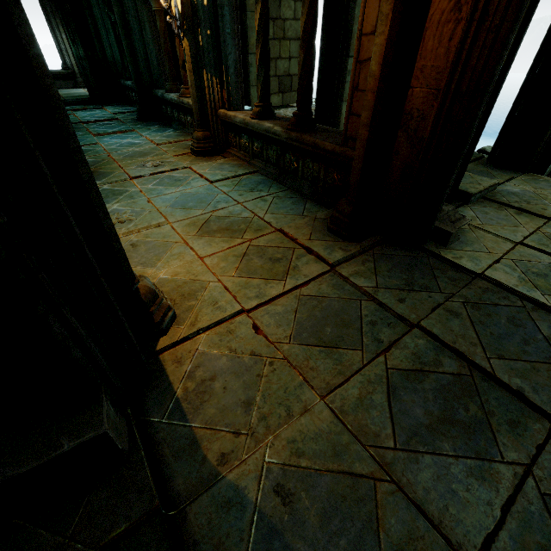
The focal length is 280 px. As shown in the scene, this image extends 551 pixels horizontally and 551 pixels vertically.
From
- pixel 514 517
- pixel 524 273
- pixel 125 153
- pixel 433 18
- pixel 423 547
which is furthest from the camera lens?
pixel 125 153

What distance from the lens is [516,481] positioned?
139 cm

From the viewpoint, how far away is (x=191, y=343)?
6.68ft

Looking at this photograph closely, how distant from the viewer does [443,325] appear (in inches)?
83.6

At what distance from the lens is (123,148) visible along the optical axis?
596cm

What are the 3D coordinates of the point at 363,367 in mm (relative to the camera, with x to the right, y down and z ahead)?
(605, 628, 1888)

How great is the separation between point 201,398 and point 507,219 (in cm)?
402

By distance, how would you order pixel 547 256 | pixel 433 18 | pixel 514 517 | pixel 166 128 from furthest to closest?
pixel 166 128 → pixel 547 256 → pixel 433 18 → pixel 514 517

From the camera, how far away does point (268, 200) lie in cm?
396

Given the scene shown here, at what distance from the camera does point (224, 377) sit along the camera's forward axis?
5.99 ft

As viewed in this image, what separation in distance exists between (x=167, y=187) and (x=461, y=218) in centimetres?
411

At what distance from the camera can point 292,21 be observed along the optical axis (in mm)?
9094

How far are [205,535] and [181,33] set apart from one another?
623cm

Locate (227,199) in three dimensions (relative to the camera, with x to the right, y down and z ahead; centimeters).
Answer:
(-69, -110, 397)

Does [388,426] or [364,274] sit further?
[364,274]

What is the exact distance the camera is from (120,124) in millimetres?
7629

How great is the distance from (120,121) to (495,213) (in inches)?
378

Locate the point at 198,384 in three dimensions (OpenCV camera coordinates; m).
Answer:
(-0.50, 0.71, 1.79)

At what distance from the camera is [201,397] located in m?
1.72

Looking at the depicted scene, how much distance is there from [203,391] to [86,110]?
11967mm

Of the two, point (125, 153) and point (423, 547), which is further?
point (125, 153)

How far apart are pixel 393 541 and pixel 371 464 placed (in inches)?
11.3

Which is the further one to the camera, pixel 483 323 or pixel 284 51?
pixel 284 51
